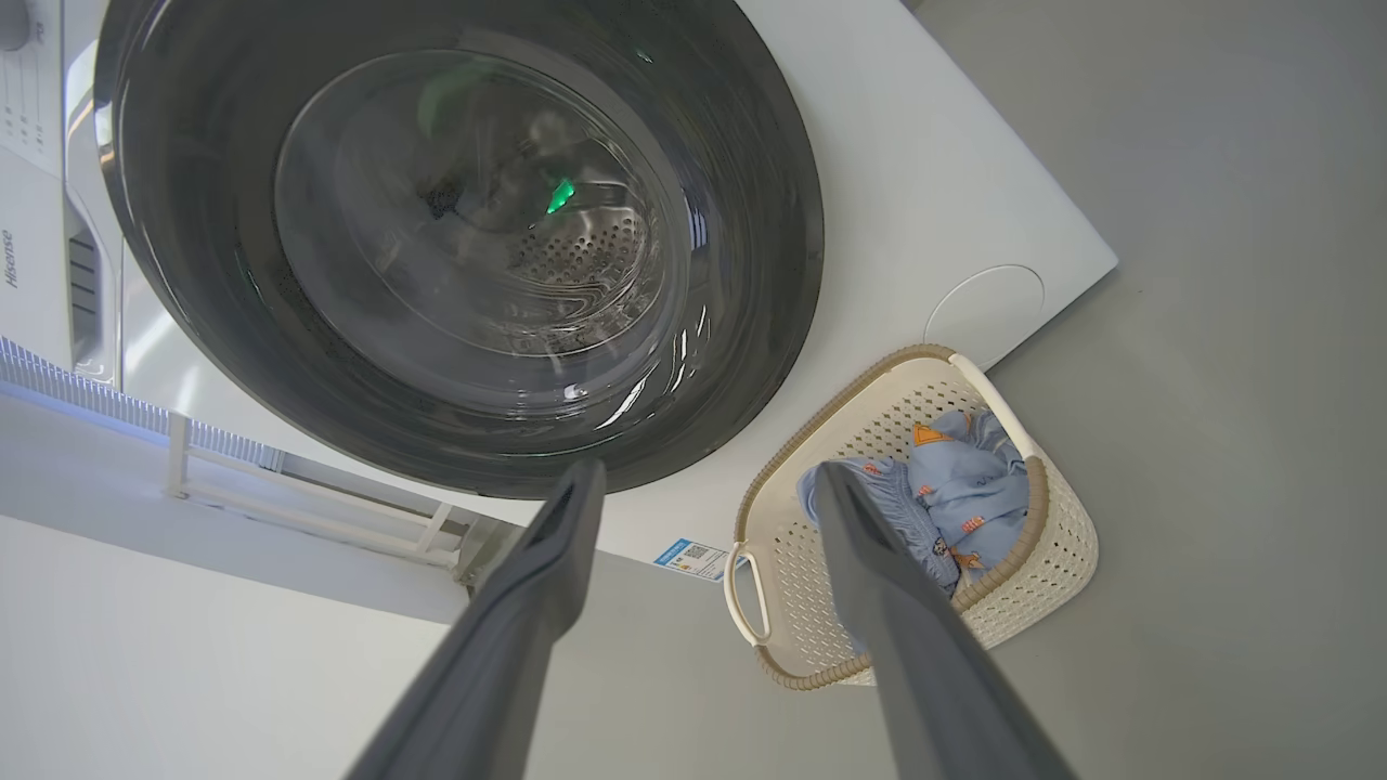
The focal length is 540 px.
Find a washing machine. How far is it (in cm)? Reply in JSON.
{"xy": [513, 236], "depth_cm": 44.4}
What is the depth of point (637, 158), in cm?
37.2
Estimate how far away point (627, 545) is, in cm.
64.6
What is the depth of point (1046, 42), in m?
0.649
